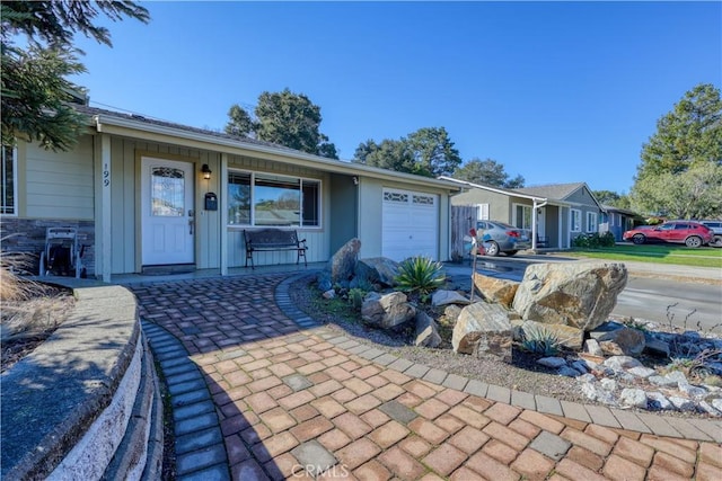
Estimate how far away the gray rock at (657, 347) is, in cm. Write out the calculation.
Edge pixels: (645, 344), (670, 351)
Real size ~ 30.2 cm
Size in the image = sqrt((670 - 645)**2 + (351 - 344)**2) = 26 px
Focal length ~ 330 px
Depth = focal length * real size / size in the image = 330 * 30.2 / 26 = 383.3 cm
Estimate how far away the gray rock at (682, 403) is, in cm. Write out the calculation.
Edge pixels: (668, 399), (696, 407)
Real size ~ 21.1 cm
Size in the image = sqrt((696 - 668)**2 + (407 - 399)**2) = 29 px
Depth = focal length * real size / size in the image = 330 * 21.1 / 29 = 240.1 cm
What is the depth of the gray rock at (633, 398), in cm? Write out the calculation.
Edge pixels: (619, 398), (647, 398)
Real size ~ 20.6 cm
Size in the image = 647 - 619 = 28 px
Depth = focal length * real size / size in the image = 330 * 20.6 / 28 = 242.8 cm
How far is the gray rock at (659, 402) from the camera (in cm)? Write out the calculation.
Edge pixels: (649, 406), (674, 406)
Real size ~ 18.2 cm
Size in the image = 674 - 649 = 25 px
Depth = focal length * real size / size in the image = 330 * 18.2 / 25 = 240.2 cm
